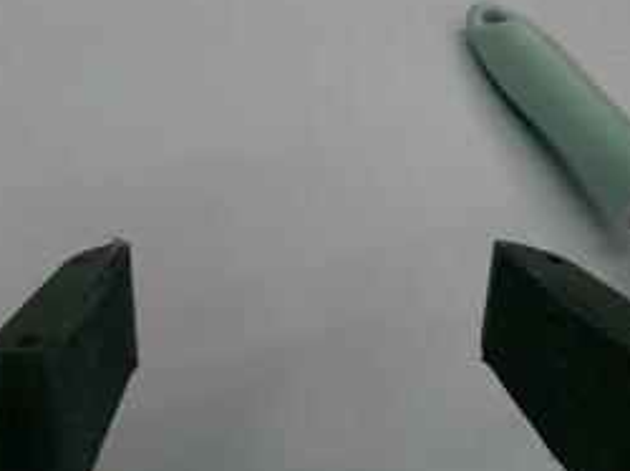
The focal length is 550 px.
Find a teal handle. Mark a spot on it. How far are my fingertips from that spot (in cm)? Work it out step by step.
Where the fingertips would meet: pixel (304, 278), depth ≈ 11.2 cm
Teal handle: pixel (621, 164), depth ≈ 16.8 cm
Ahead = object depth - fingertip depth = 16.8 - 11.2 = 5.6 cm
Right of the fingertips ≈ 10.4 cm
Down from the fingertips ≈ -3.2 cm
Total distance = sqrt(ahead^2 + right^2 + down^2) = sqrt(5.6^2 + 10.4^2 + (-3.2)^2) = 12.2 cm
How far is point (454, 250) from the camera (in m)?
0.17
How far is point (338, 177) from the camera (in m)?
0.19
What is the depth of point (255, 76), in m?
0.21
